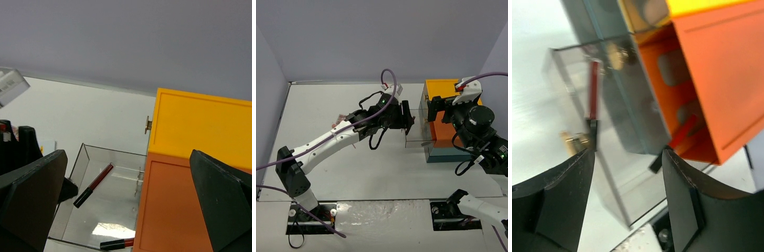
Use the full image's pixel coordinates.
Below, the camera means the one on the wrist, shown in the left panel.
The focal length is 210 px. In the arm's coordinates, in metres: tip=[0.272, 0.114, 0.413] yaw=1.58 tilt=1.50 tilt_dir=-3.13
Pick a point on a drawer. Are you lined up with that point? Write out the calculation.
Drawer: pixel (113, 210)
Spot straight below the gripper: (125, 216)
Gap right in the picture ≈ -0.030 m
Gap up in the picture ≈ 0.066 m
Picture right, in the arm's axes = (cos(yaw), sin(yaw)) = (cos(1.58), sin(1.58)) = (-0.009, 1.000)
Picture up, in the arm's axes = (-sin(yaw), cos(yaw)) = (-1.000, -0.009)
Move = gap right × picture right + gap up × picture up = -0.030 × (-0.009, 1.000) + 0.066 × (-1.000, -0.009) = (-0.066, -0.031) m
Goal = tip + move = (0.272, 0.114) + (-0.066, -0.031) = (0.206, 0.083) m
Length of the move = √((-0.066)² + (-0.031)²) = 0.073 m
Lined up (within 0.02 m)? 0.073 ≥ 0.02, so no
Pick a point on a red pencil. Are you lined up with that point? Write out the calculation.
Red pencil: pixel (94, 184)
Spot straight below the gripper: (125, 216)
Gap right in the picture ≈ -0.058 m
Gap up in the picture ≈ 0.072 m
Picture right, in the arm's axes = (cos(yaw), sin(yaw)) = (cos(1.58), sin(1.58)) = (-0.009, 1.000)
Picture up, in the arm's axes = (-sin(yaw), cos(yaw)) = (-1.000, -0.009)
Move = gap right × picture right + gap up × picture up = -0.058 × (-0.009, 1.000) + 0.072 × (-1.000, -0.009) = (-0.071, -0.059) m
Goal = tip + move = (0.272, 0.114) + (-0.071, -0.059) = (0.201, 0.055) m
Length of the move = √((-0.071)² + (-0.059)²) = 0.092 m
Lined up (within 0.02 m)? 0.092 ≥ 0.02, so no
